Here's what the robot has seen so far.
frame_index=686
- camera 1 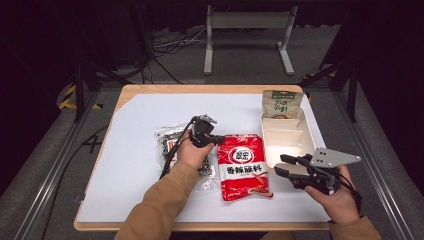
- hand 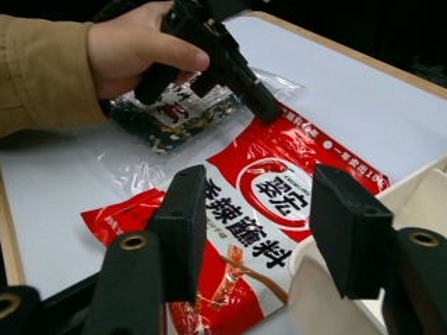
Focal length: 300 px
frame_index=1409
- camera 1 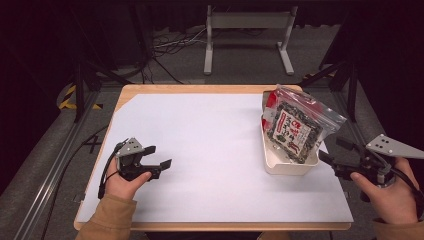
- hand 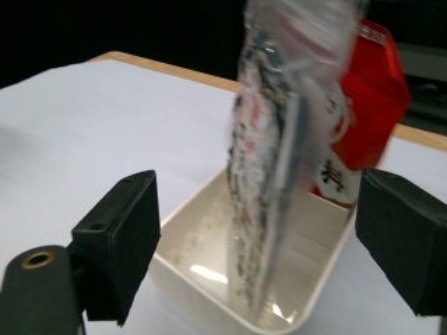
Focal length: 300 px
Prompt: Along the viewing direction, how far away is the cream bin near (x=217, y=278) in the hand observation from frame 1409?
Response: 28.1 centimeters

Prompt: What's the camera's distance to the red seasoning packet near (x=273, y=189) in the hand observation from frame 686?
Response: 28.0 centimeters

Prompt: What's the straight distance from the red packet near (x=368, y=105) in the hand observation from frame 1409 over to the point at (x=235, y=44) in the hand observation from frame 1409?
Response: 161.8 centimeters

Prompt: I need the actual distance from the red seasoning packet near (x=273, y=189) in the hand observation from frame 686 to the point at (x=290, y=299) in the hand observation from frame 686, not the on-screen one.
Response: 10.6 centimeters

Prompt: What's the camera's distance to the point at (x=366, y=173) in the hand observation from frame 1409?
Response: 9.2 centimeters

